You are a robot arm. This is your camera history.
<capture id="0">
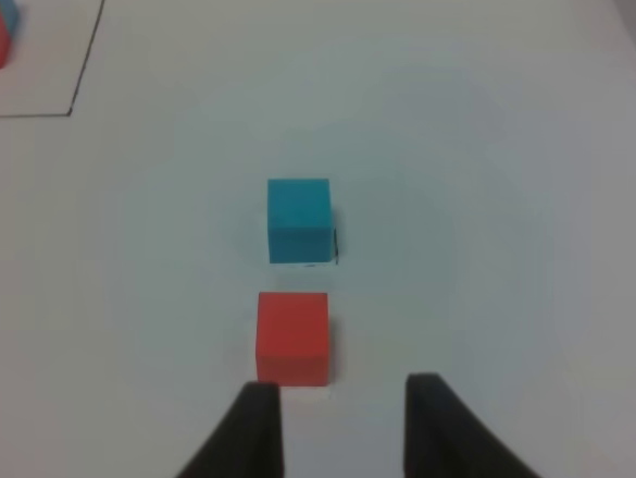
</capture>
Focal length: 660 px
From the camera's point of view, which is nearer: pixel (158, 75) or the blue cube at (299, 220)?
blue cube at (299, 220)
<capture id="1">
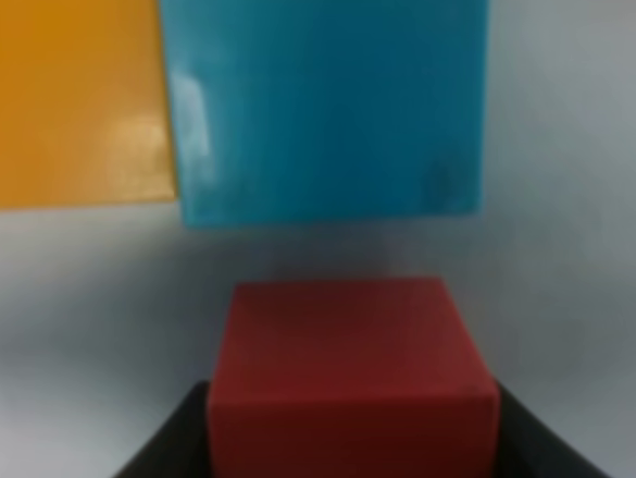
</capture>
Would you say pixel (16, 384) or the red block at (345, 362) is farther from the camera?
pixel (16, 384)
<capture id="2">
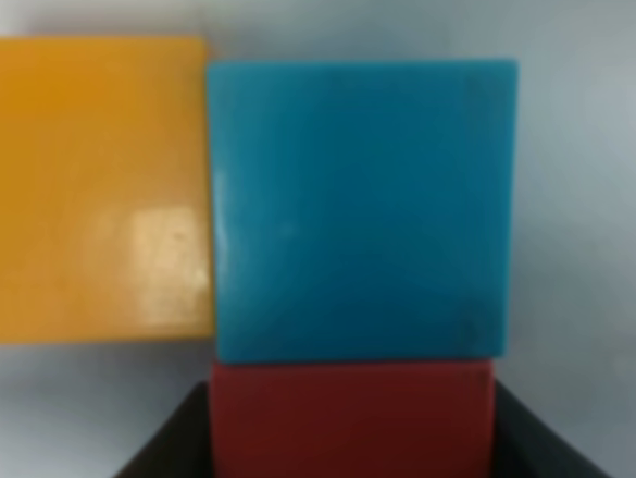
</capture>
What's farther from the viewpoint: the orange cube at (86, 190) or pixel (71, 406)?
pixel (71, 406)
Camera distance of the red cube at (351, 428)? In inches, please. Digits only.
4.0
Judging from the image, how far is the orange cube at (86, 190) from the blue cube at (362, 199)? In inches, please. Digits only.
1.6
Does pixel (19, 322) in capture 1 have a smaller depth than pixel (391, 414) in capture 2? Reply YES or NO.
NO
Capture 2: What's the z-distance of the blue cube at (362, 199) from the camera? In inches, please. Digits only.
3.8
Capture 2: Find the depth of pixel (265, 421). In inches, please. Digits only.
4.0
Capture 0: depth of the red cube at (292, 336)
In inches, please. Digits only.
14.3
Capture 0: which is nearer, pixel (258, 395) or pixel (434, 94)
pixel (258, 395)
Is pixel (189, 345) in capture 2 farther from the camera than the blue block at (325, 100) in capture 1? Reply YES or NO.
YES
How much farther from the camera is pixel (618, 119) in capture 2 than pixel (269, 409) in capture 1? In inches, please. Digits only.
1.0
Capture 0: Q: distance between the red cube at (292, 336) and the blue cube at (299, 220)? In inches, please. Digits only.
3.3
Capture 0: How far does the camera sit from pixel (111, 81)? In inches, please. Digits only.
21.3
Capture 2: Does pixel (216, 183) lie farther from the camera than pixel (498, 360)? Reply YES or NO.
NO
